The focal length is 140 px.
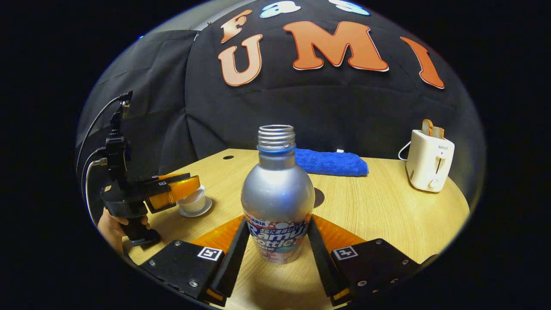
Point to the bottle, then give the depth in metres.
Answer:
[277, 202], 0.088 metres

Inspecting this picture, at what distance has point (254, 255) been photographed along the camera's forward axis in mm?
160

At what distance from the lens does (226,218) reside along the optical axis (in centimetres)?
24.2

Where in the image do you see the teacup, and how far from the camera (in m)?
(194, 201), 0.239 m

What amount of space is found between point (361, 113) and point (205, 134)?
0.842 meters

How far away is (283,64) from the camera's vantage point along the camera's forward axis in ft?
1.414

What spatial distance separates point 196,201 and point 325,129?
50.0cm

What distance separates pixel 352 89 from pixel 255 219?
1.739 ft

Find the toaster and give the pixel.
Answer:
[428,161]

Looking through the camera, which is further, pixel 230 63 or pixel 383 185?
pixel 230 63

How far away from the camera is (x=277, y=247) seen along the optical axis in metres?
0.107

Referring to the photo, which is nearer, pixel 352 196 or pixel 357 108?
pixel 352 196

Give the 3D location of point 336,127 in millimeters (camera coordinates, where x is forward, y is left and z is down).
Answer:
(483, -232, -134)

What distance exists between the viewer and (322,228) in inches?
4.30

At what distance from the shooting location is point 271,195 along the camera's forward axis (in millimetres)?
89

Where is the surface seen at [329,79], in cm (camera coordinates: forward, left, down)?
(40.2, -19.3, -32.8)

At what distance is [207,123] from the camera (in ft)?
2.381

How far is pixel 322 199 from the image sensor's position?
0.280 metres

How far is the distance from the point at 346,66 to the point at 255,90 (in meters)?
0.391
